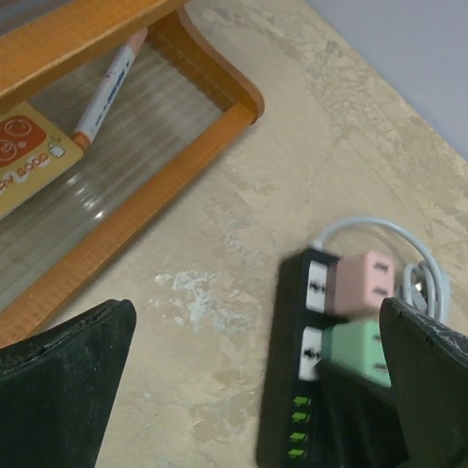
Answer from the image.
1. Please say if the black power strip at 294,444 is on the left or right of the tool.
Right.
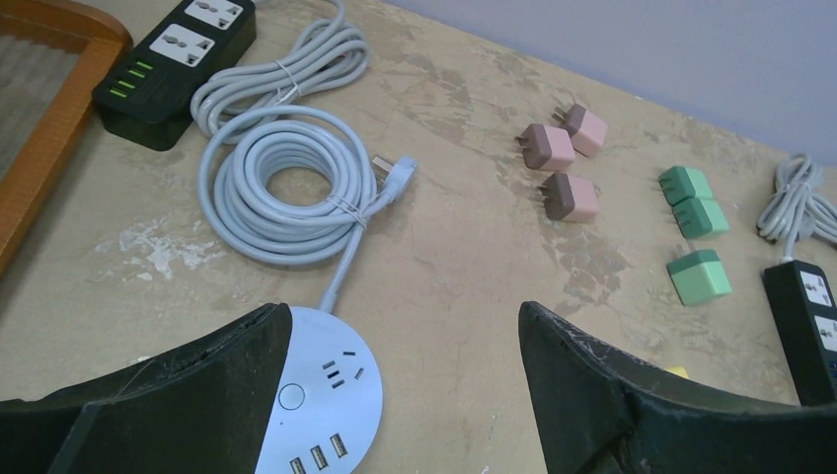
2. Please say if the black power strip at 195,44 is on the left or right of the tool.
Left.
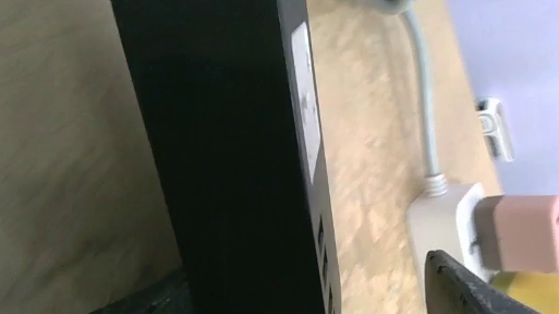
3. Please say if the yellow plug at 543,291 is on the left or right of the tool.
Right.
